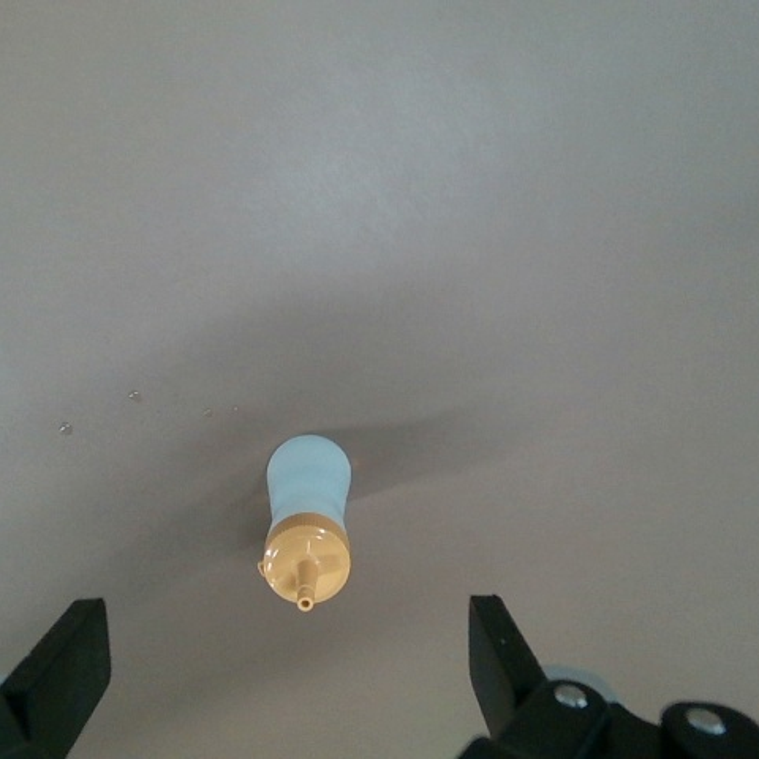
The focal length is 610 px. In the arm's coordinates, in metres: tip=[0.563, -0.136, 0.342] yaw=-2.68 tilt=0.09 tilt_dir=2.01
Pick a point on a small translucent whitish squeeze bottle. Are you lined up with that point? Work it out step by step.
Small translucent whitish squeeze bottle: at (304, 565)
Going straight down, the gripper lands at: (314, 366)
Gap right in the picture ~ -0.004 m
Gap up in the picture ~ -0.091 m
Picture right, in the arm's axes = (cos(yaw), sin(yaw)) = (cos(-2.68), sin(-2.68)) = (-0.895, -0.445)
Picture up, in the arm's axes = (-sin(yaw), cos(yaw)) = (0.445, -0.895)
Move = gap right * picture right + gap up * picture up = -0.004 * (-0.895, -0.445) + (-0.091) * (0.445, -0.895) = (-0.037, 0.083) m
New position = tip + move = (0.563, -0.136) + (-0.037, 0.083) = (0.526, -0.053) m
Length of the move = sqrt((-0.037)**2 + 0.083**2) = 0.091 m
Lined up (within 0.02 m)? 0.091 >= 0.02, so no
